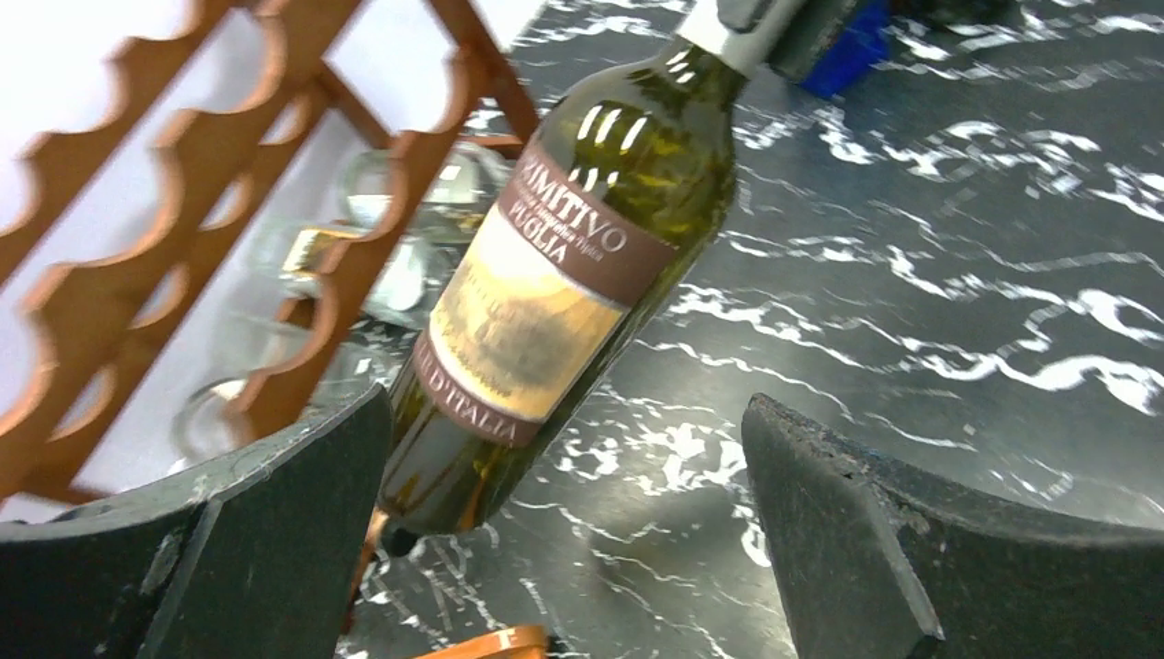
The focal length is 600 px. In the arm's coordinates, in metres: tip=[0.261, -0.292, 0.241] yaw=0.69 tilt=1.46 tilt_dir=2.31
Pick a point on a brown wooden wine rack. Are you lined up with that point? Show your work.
Brown wooden wine rack: pixel (91, 295)
Going straight down, the gripper lands at: (733, 575)
Gap right in the image ≈ -0.228 m
Gap up in the image ≈ 0.092 m
Image right, in the arm's axes = (cos(yaw), sin(yaw)) = (cos(0.69), sin(0.69)) = (0.771, 0.637)
Image up, in the arm's axes = (-sin(yaw), cos(yaw)) = (-0.637, 0.771)
Move = gap right × image right + gap up × image up = -0.228 × (0.771, 0.637) + 0.092 × (-0.637, 0.771) = (-0.234, -0.074) m
New position = tip + move = (0.261, -0.292) + (-0.234, -0.074) = (0.027, -0.366) m
Distance to move = √((-0.234)² + (-0.074)²) = 0.245 m
Lined up (within 0.02 m)? 0.245 ≥ 0.02, so no
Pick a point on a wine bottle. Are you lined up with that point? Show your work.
Wine bottle: pixel (604, 218)
Going straight down, the gripper lands at: (733, 575)
Gap right in the image ≈ 0.011 m (measured parallel to the ground, though from here the point appears left of the landing spot)
Gap up in the image ≈ 0.066 m
Image right, in the arm's axes = (cos(yaw), sin(yaw)) = (cos(0.69), sin(0.69)) = (0.771, 0.637)
Image up, in the arm's axes = (-sin(yaw), cos(yaw)) = (-0.637, 0.771)
Move = gap right × image right + gap up × image up = 0.011 × (0.771, 0.637) + 0.066 × (-0.637, 0.771) = (-0.034, 0.058) m
New position = tip + move = (0.261, -0.292) + (-0.034, 0.058) = (0.227, -0.234) m
Distance to move = √((-0.034)² + 0.058²) = 0.067 m
Lined up (within 0.02 m)? 0.067 ≥ 0.02, so no
